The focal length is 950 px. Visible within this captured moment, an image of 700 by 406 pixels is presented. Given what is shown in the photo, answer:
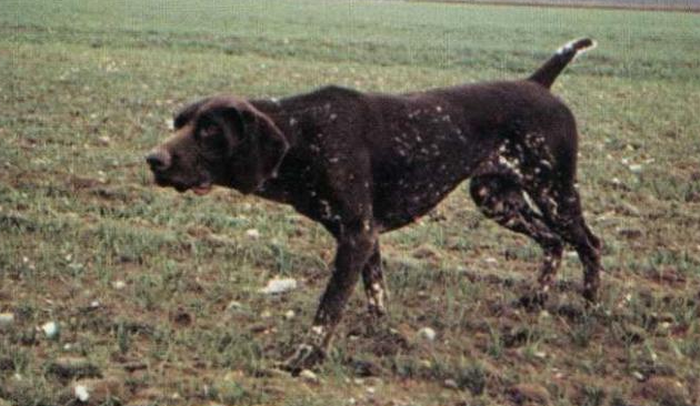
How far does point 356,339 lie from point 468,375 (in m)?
0.76

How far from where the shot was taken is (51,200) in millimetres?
7824

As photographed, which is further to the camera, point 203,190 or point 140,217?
point 140,217

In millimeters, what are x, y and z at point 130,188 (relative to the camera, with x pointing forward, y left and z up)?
(8475, 1971, 135)

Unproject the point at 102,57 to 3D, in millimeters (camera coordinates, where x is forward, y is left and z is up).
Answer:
(22046, 5780, 3416)

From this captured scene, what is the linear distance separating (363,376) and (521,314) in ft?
4.43

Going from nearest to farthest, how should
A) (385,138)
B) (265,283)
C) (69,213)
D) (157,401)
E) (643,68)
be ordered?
(157,401) → (385,138) → (265,283) → (69,213) → (643,68)

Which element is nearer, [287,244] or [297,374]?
[297,374]

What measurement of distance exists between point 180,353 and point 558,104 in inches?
106

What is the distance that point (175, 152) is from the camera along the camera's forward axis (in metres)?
4.42

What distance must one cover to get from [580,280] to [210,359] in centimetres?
277

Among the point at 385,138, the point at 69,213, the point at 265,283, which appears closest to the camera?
the point at 385,138

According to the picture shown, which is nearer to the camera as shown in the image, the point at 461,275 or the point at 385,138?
the point at 385,138

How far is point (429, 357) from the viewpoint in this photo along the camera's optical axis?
493cm

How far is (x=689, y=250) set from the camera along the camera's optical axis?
712cm

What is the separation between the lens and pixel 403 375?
4709mm

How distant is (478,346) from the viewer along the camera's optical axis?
203 inches

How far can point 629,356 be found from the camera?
16.3 ft

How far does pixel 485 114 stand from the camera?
5.53 metres

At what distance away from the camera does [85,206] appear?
772cm

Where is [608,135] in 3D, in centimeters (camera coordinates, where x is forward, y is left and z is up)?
(1192, -324, 84)

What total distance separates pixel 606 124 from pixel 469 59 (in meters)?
11.5

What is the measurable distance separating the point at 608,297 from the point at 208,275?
2557 millimetres
